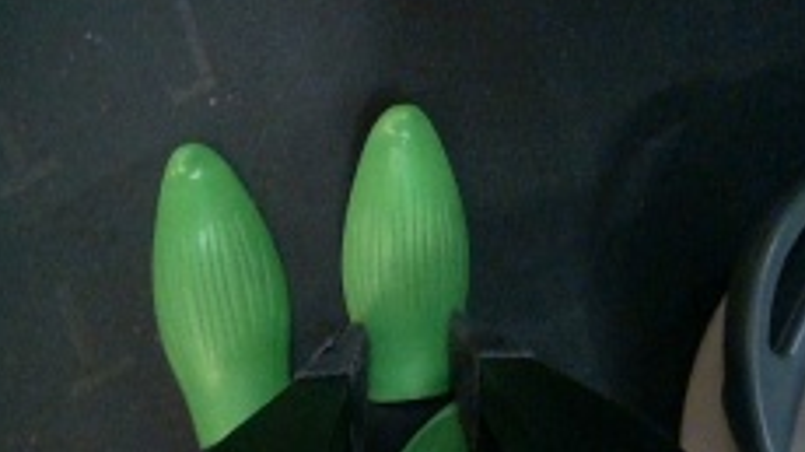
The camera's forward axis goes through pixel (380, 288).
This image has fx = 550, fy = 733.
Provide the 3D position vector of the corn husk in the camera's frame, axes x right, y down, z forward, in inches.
(0.3, -0.4, 5.2)
